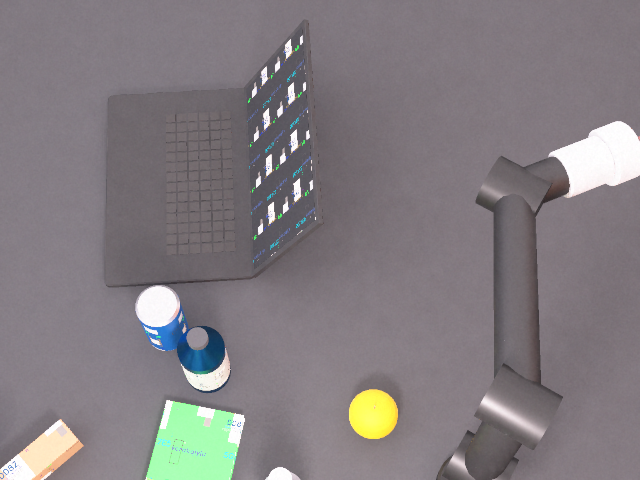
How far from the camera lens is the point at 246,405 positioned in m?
1.63

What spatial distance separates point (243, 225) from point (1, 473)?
20.98 inches

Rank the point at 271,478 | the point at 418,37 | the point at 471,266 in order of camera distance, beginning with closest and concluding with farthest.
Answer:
the point at 271,478 → the point at 471,266 → the point at 418,37

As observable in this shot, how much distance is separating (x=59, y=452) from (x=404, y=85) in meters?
0.84

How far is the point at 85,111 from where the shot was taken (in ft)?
6.03

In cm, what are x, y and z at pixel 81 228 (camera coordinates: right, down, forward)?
(-39.3, -1.9, 174.8)

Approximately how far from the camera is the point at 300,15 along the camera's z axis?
191.9cm

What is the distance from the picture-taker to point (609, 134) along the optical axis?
144.3cm

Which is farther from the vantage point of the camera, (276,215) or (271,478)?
(276,215)

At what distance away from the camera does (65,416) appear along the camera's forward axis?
5.313 ft

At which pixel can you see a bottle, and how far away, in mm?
[204,359], 1519 mm

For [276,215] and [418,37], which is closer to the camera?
[276,215]

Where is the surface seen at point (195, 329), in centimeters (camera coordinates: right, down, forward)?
(-17.6, 12.7, 150.2)

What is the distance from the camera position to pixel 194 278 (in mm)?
1698

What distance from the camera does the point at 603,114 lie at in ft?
6.02

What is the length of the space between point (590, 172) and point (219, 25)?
784mm

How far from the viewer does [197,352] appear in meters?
1.51
